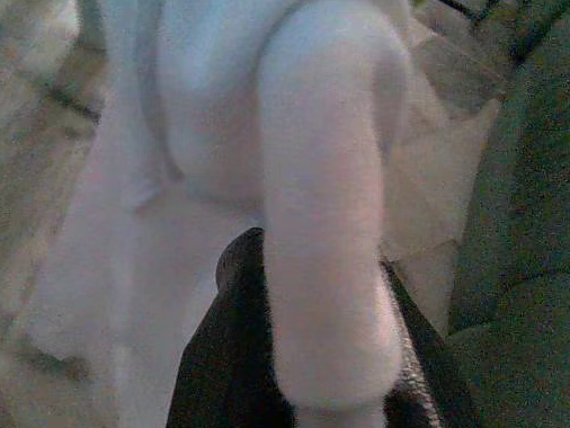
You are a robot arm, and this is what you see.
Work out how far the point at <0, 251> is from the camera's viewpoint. The estimated depth of the point at <0, 251> from the camera is 0.671 m.
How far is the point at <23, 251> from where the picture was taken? The camera sees the point at <23, 251> at a depth of 0.679 m.
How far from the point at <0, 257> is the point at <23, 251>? Between the point at <23, 251> and the point at <0, 257>, the distance is 0.032 m.
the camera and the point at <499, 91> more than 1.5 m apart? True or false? False.
